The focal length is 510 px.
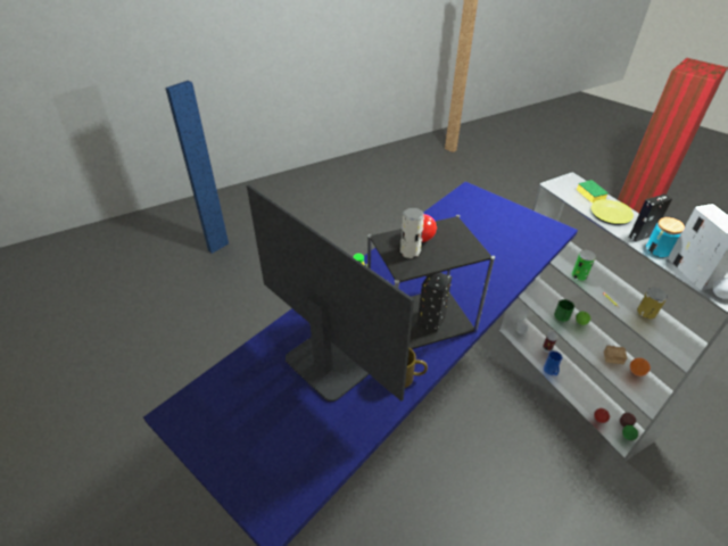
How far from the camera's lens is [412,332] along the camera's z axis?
156.0 centimetres

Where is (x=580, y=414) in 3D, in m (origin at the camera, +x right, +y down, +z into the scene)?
(1.027, 0.671, 2.393)

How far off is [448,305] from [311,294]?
52.7cm

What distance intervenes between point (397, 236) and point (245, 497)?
2.551ft

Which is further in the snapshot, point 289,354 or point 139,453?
point 139,453

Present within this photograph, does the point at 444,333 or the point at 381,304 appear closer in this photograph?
the point at 381,304

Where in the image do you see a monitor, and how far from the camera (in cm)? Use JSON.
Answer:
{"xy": [334, 305], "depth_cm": 125.5}

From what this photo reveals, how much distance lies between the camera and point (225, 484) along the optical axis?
3.990 feet

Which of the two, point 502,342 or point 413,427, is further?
point 502,342

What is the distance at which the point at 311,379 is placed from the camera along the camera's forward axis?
1429 mm

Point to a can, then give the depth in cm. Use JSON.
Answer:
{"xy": [412, 232], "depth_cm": 130.0}

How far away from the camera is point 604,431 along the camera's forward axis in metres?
2.32

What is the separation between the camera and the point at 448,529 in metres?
2.01

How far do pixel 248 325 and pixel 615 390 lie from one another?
1.93m

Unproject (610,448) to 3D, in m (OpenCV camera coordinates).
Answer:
(1.105, 0.789, 2.267)

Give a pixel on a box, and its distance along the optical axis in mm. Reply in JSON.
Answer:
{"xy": [433, 300], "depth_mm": 1482}

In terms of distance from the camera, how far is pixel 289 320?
63.24 inches

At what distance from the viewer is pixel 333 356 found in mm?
1488

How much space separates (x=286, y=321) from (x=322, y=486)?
550 mm

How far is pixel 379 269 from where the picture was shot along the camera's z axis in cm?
178.8
